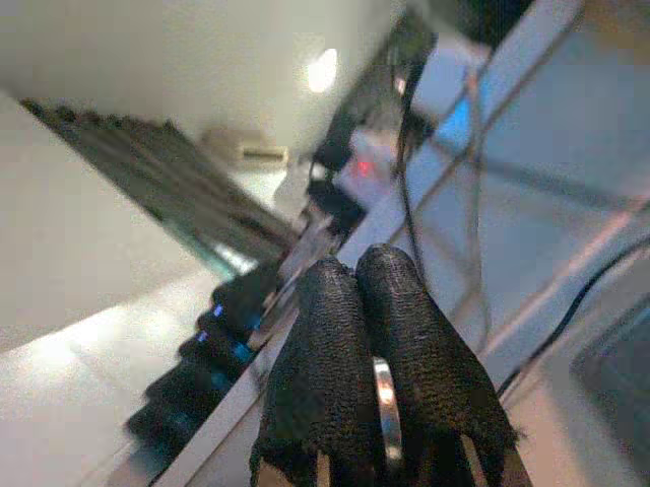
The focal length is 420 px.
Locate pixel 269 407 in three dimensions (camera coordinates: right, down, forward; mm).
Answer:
(-9, 24, 61)

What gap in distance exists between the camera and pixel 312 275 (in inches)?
3.41

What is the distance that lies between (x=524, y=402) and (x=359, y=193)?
29.2 cm

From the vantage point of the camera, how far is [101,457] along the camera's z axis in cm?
69.9

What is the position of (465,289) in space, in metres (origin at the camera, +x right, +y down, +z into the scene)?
(0.153, 0.049, 0.449)

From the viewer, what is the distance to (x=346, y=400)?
2.30 inches

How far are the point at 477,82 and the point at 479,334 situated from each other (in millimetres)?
269

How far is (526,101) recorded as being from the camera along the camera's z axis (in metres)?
0.393

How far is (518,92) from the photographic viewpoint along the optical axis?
393mm

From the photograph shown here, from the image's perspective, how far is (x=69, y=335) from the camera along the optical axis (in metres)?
0.843

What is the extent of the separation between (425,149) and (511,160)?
0.284 ft

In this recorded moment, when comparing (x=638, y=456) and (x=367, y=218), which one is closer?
(x=638, y=456)

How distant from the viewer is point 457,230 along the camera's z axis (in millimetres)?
435

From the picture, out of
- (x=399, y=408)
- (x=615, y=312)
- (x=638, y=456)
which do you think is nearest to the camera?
(x=399, y=408)

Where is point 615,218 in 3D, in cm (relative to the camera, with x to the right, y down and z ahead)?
(28.6, -2.7, 39.8)

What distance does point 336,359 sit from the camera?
6.3 centimetres

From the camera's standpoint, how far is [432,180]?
42.6 cm

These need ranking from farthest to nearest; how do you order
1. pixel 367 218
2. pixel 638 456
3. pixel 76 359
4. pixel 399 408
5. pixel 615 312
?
1. pixel 76 359
2. pixel 367 218
3. pixel 615 312
4. pixel 638 456
5. pixel 399 408

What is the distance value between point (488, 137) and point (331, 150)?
0.194 meters

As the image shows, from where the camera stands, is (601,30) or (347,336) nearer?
(347,336)

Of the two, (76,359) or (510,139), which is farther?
(76,359)

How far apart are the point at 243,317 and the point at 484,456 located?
571 millimetres

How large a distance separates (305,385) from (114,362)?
934mm
